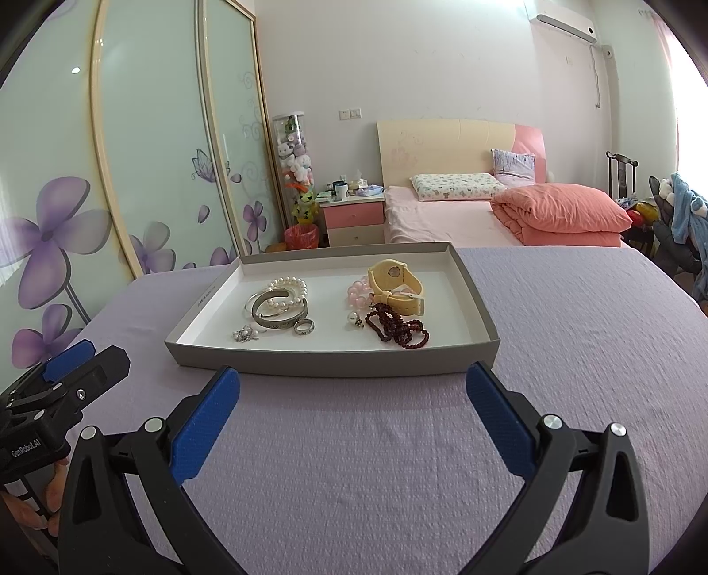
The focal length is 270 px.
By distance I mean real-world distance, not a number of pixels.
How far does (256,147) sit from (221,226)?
80.7cm

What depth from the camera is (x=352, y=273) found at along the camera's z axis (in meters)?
0.380

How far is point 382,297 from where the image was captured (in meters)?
0.274

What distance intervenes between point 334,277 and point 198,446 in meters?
0.315

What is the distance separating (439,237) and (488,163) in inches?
49.80

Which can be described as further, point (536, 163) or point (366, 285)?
point (536, 163)

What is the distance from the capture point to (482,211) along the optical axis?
1.453 metres

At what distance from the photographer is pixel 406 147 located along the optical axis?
6.232 feet

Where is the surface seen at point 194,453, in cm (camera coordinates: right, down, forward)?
(-5.0, 5.3, 6.4)

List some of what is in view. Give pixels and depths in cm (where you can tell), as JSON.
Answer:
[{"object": "silver bangles", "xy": [277, 314]}, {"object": "dark red bead strand", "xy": [398, 330]}, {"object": "silver ring", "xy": [304, 327]}, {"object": "pink bead bracelet", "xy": [357, 294]}, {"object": "pearl bracelet", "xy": [290, 288]}, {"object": "pearl earring", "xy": [354, 320], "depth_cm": 29.3}]

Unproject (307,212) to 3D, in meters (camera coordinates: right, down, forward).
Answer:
(-0.361, -0.591, 2.075)

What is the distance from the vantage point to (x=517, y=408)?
0.227 feet

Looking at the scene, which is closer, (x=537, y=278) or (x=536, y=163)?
(x=537, y=278)

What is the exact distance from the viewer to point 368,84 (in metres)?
1.708

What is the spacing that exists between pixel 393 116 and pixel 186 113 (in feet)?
4.982

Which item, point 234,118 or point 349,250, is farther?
point 234,118

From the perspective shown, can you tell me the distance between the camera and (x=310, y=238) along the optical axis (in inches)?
76.54

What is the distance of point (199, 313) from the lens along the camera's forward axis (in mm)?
304
